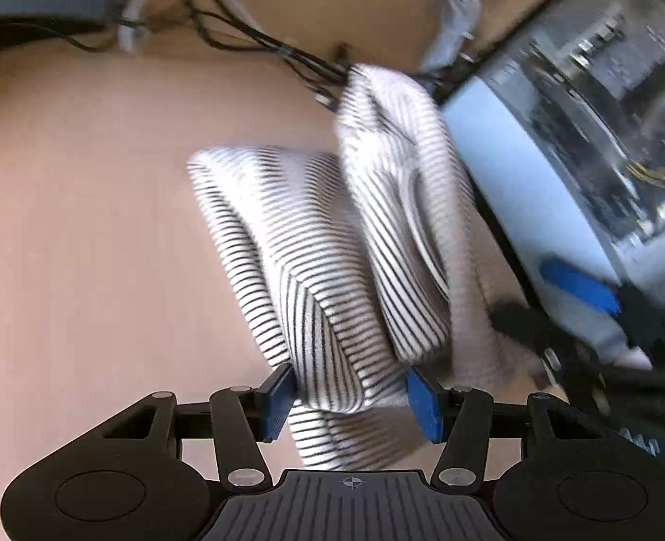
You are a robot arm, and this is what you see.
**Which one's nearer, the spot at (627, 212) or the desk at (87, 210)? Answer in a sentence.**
The desk at (87, 210) is closest.

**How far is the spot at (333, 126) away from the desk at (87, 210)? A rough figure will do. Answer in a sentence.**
That's roughly 0.24 metres.

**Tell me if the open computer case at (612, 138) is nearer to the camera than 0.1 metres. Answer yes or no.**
No.

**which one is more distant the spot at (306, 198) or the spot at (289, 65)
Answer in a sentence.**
That's the spot at (289, 65).

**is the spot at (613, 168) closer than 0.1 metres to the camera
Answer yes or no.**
No.

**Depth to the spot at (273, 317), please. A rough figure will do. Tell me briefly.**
About 0.15 metres.

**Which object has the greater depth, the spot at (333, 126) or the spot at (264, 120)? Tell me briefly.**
The spot at (333, 126).

